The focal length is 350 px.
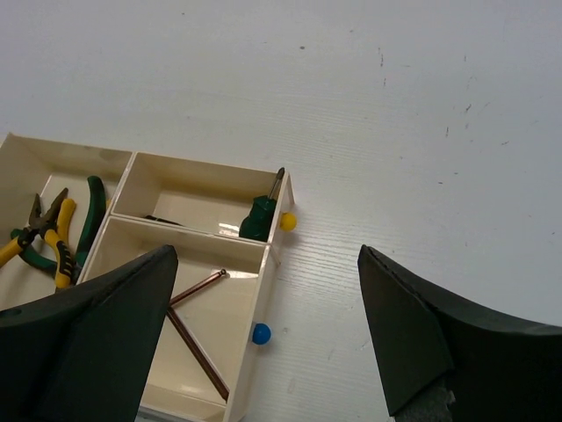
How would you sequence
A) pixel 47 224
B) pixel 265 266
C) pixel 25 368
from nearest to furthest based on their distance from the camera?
pixel 25 368
pixel 265 266
pixel 47 224

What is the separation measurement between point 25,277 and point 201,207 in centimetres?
22.4

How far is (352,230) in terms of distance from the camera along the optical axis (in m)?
0.378

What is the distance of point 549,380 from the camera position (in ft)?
0.164

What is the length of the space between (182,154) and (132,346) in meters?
0.362

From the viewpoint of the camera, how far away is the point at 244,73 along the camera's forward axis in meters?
0.476

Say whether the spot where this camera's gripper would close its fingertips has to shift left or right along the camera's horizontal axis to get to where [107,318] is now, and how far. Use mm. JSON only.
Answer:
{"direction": "left", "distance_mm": 41}

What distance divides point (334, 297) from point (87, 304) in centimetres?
29.6

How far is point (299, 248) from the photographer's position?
0.378 m

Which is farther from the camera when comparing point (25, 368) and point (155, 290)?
point (155, 290)

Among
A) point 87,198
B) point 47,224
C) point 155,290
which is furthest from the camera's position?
point 87,198

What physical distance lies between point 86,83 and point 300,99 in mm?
323

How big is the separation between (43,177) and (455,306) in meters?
0.506

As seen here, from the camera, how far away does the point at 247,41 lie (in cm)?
49.6

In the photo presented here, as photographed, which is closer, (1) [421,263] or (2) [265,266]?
(2) [265,266]

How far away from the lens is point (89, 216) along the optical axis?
38.6 centimetres

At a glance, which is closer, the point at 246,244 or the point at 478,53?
the point at 246,244

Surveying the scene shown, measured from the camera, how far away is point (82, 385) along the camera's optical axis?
3.20 inches

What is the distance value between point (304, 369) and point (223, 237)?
151 millimetres

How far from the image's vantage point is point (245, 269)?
1.222ft

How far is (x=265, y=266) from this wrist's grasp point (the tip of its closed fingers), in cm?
15.4

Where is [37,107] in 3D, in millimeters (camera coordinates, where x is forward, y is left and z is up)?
(499, 358, 159)

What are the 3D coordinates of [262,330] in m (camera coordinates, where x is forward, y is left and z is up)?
(0.310, 0.016, -0.103)

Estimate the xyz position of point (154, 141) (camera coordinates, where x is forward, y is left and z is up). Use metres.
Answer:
(0.453, 0.167, 0.099)

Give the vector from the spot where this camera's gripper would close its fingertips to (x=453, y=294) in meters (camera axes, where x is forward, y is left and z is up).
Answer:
(-0.056, -0.054, -0.005)

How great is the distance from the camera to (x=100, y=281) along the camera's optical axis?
0.101 m

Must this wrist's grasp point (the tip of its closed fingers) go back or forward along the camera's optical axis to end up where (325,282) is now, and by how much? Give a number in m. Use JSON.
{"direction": "forward", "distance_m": 0.212}
